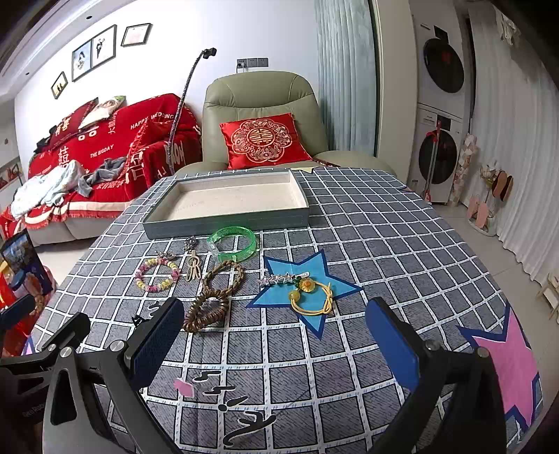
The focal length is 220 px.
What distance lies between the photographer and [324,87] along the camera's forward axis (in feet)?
4.346

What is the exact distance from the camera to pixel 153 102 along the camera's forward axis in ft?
4.092

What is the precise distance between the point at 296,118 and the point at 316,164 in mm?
459

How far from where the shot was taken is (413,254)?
286 mm

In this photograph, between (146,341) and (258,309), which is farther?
(258,309)

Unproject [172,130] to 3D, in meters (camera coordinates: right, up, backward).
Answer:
(-0.460, 0.488, -0.807)

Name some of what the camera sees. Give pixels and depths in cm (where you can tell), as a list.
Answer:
- braided brown bracelet (224,276)
- brown coil band (206,312)
- yellow cord bracelet (312,297)
- green bangle (233,243)
- grey checked cloth (349,244): 31.1 cm
- pink-yellow bead bracelet (157,274)

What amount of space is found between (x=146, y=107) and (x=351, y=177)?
165.2 centimetres

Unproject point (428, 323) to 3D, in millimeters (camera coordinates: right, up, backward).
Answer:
(177, -97, -185)

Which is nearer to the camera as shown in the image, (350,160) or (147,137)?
(350,160)

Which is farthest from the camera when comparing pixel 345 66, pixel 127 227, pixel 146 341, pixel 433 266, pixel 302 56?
pixel 302 56

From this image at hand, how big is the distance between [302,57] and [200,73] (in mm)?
876

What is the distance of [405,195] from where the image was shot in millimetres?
455

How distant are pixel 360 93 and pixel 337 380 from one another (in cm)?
123.7

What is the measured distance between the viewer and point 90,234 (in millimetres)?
1101

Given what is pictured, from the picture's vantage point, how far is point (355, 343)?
18.4cm

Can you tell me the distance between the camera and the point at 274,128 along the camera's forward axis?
1035mm

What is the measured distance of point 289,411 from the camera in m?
0.133
